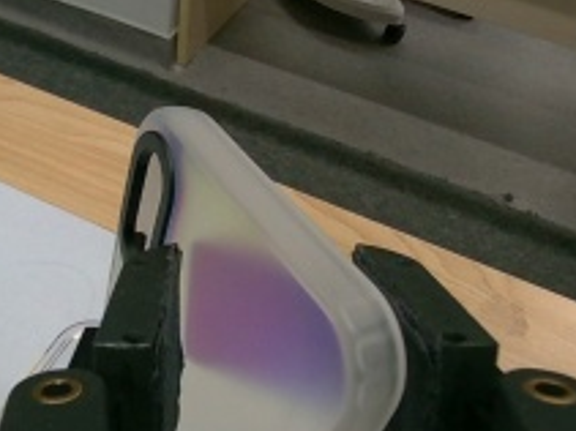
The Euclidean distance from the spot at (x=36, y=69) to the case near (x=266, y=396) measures 1500mm.
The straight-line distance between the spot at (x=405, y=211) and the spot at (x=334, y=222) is 999mm.
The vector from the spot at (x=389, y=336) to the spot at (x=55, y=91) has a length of 1441mm.
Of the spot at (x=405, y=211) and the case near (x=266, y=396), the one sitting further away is the spot at (x=405, y=211).
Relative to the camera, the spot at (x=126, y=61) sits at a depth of 1493mm.
